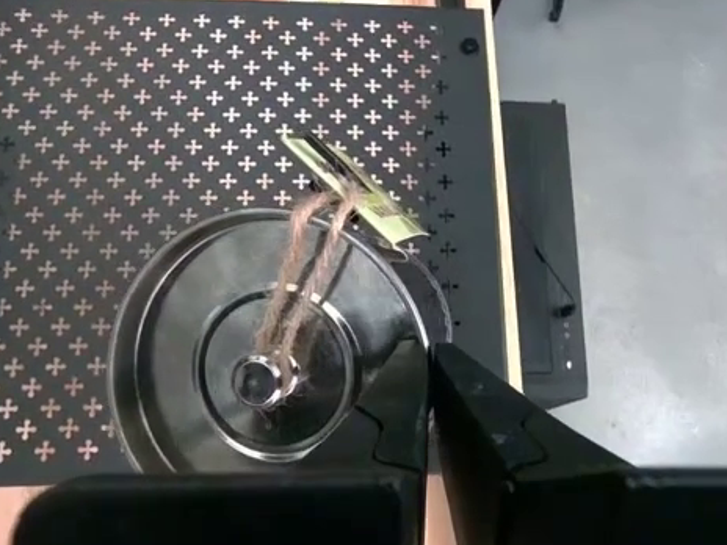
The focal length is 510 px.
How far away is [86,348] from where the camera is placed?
0.21 metres

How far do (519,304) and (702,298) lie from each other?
78.6 centimetres

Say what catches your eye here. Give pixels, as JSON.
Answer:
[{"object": "small round silvery tin", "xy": [259, 359]}, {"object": "gold tag", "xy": [348, 188]}]

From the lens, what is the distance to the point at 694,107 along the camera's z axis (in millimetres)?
1333

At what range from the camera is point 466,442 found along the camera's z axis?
0.07 metres

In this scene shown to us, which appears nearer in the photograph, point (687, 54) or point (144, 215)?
point (144, 215)

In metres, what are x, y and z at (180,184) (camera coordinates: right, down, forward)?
(-0.079, -0.039, 0.225)

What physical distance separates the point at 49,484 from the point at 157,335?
0.13 metres

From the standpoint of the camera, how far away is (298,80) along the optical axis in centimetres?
23.8

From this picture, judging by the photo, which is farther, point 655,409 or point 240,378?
point 655,409

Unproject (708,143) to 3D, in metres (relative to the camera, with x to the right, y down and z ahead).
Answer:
(0.926, -0.347, 1.309)

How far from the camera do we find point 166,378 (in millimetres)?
118

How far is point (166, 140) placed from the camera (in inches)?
9.02

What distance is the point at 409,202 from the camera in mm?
223

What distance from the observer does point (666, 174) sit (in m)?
1.28

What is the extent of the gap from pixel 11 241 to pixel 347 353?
7.03 inches

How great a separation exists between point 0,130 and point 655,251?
1.34m

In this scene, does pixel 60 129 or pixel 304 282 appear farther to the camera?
pixel 60 129
